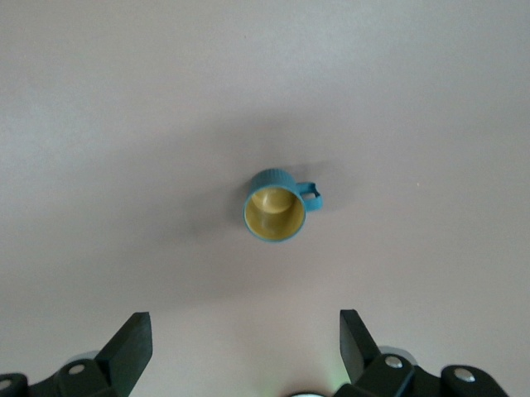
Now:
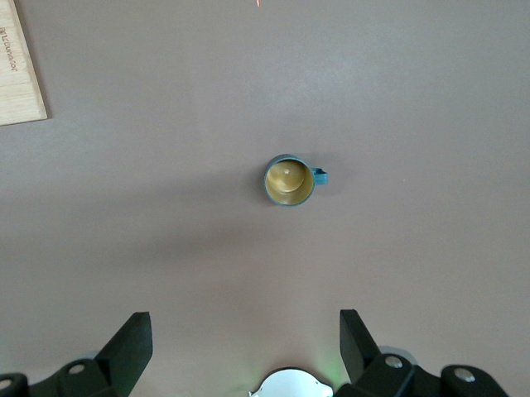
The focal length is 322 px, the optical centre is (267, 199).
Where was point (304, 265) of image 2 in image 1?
[306, 290]
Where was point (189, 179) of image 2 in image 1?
[160, 209]
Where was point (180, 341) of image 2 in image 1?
[180, 376]
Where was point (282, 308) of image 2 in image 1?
[287, 334]
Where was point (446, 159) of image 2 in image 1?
[469, 154]
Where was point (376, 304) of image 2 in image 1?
[392, 322]
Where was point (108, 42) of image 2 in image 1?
[31, 56]
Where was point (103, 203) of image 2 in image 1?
[69, 244]
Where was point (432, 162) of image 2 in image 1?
[452, 159]
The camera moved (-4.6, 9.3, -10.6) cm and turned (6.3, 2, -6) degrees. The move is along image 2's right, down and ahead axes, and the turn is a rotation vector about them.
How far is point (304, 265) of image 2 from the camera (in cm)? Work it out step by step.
In image 1: (306, 290)
Lens distortion: small
Without the rotation = (306, 290) rotated by (-6.3, -2, 6) degrees = (284, 332)
Disparity in y = 332 - 265 = 67 px
Pixels from centre = 332 - 199 = 133 px
Depth = (focal length × move down - pixels from centre × move ahead) / disparity = (322 × 9.3 - 133 × (-10.6)) / 67 = (2994.6 - (-1409.8)) / 67 = 4404.4 / 67 = 65.7 cm
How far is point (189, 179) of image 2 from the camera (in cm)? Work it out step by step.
In image 1: (160, 209)
Lens distortion: small
Without the rotation = (160, 209) rotated by (-6.3, -2, 6) degrees = (144, 233)
Disparity in y = 233 - 179 = 54 px
Pixels from centre = 233 - 199 = 34 px
Depth = (focal length × move down - pixels from centre × move ahead) / disparity = (322 × 9.3 - 34 × (-10.6)) / 54 = (2994.6 - (-360.4)) / 54 = 3355 / 54 = 62.1 cm
